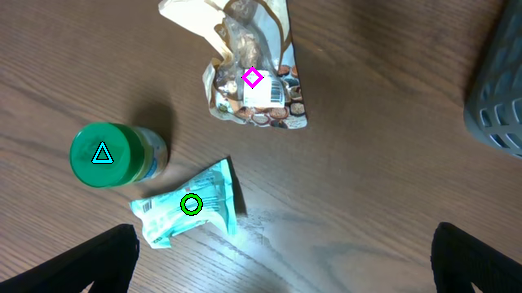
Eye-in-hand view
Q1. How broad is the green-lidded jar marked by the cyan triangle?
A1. About 6.1 cm

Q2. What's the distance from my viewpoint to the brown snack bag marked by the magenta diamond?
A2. About 29.2 cm

